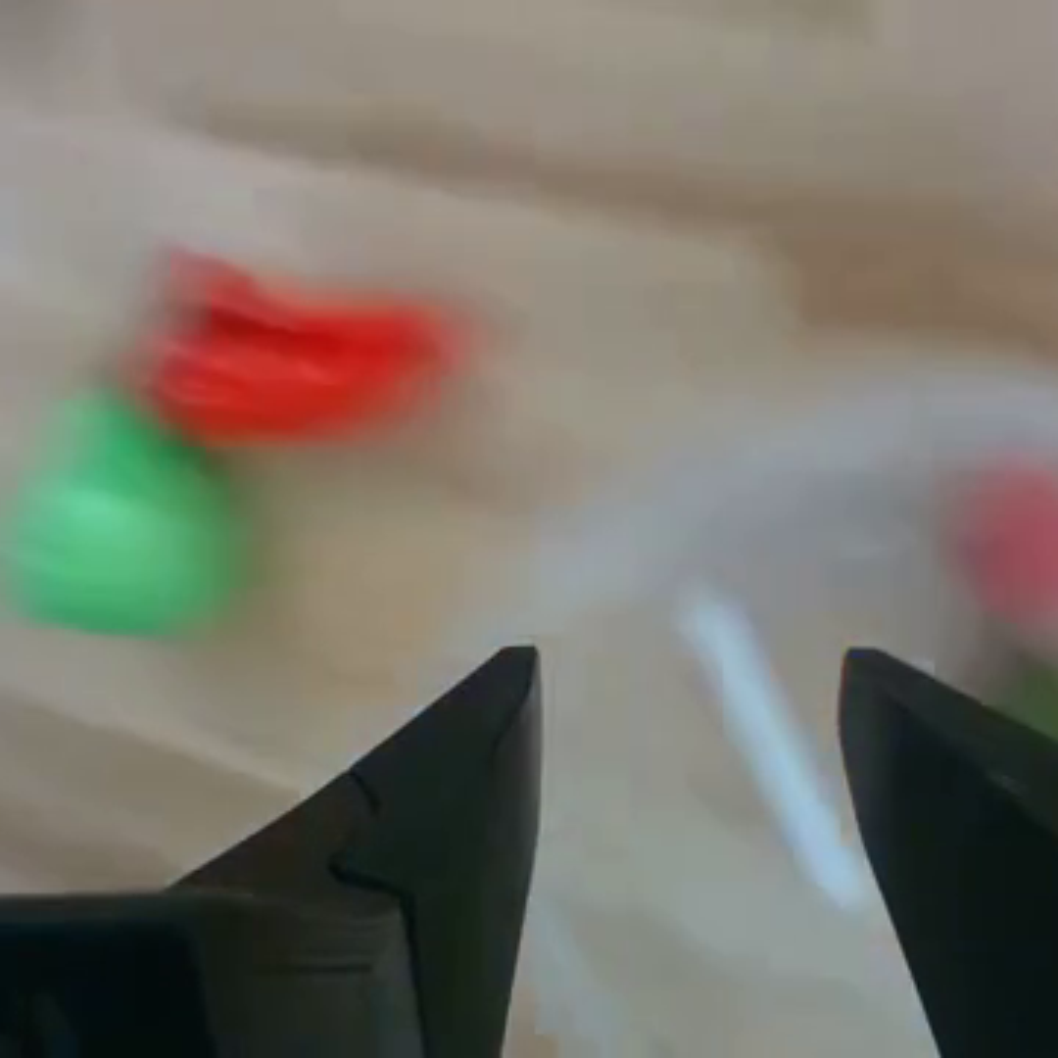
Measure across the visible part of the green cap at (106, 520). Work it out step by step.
Actual size ≈ 5.6 cm
Edge pixels: (29, 482), (234, 585)
Apparent size = √((234 − 29)² + (585 − 482)²) = 229 px
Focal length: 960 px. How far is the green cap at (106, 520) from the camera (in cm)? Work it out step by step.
Distance from the camera = focal length × actual size / apparent size = 960 × 5.6 / 229 = 23.5 cm
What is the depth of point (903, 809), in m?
0.089
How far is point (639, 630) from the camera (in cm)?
23.3
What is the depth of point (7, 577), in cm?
29.4
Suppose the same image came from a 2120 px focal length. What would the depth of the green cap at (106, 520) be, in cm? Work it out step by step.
Distance from the camera = focal length × actual size / apparent size = 2120 × 5.6 / 229 = 51.8 cm
